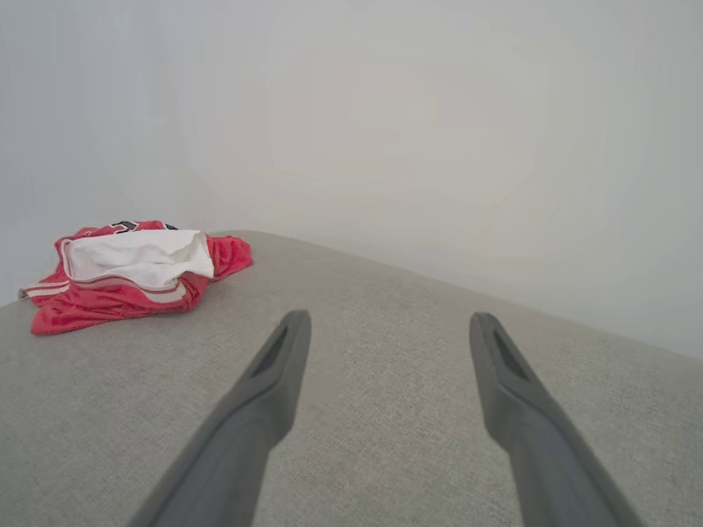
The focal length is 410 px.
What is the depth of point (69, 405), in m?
0.310
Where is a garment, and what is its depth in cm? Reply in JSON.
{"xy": [139, 268], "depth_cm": 39.6}
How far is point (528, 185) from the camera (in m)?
0.514
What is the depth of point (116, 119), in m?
0.876
